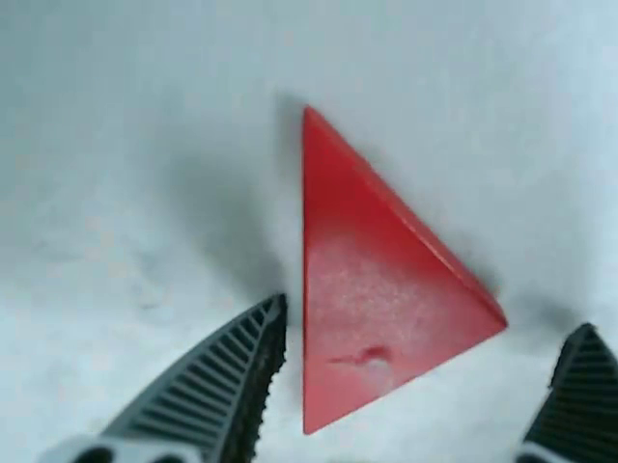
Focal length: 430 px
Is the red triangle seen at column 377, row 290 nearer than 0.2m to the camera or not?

Yes.

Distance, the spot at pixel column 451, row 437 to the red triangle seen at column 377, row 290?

0.062m.

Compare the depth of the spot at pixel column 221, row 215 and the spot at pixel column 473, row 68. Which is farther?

The spot at pixel column 221, row 215.

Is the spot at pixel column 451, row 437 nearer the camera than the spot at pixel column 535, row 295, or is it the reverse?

The spot at pixel column 535, row 295.

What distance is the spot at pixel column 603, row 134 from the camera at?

0.083m.

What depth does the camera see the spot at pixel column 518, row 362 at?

0.115m.

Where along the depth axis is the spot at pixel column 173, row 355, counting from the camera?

0.126m.

